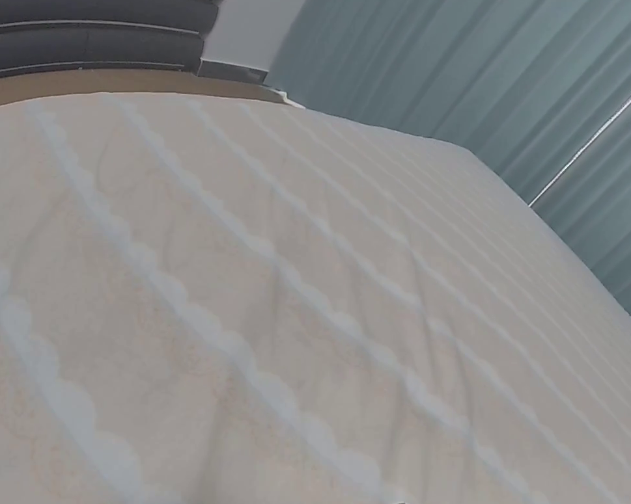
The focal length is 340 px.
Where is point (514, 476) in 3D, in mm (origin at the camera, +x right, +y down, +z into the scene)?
(133, 153, 169)

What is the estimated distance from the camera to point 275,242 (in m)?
0.262

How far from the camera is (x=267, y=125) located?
1.426 ft

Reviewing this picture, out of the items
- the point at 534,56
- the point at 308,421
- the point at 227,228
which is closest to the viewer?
the point at 308,421

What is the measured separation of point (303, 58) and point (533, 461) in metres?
2.147

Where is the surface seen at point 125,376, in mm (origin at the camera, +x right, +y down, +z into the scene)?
(-88, 50, 141)

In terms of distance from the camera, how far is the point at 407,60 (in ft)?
4.951

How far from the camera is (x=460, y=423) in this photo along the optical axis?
0.190 m

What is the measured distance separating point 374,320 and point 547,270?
0.544 metres

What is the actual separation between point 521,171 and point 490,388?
4.373ft

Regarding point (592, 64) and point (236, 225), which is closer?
point (236, 225)

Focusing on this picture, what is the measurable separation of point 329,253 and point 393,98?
5.096 feet

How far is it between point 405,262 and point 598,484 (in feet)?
0.967

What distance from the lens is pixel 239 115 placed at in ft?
1.361

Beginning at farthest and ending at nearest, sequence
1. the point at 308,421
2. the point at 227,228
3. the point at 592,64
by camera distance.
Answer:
the point at 592,64 → the point at 227,228 → the point at 308,421

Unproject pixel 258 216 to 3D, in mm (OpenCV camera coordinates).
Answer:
(-45, -29, 279)

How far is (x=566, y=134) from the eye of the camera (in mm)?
1115

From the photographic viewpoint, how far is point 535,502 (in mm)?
155

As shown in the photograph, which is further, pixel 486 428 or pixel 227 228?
pixel 227 228

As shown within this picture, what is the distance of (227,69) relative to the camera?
1943 mm

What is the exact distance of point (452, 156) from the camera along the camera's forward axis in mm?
908

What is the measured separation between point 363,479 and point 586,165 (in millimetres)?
1476

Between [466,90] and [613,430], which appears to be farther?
[466,90]
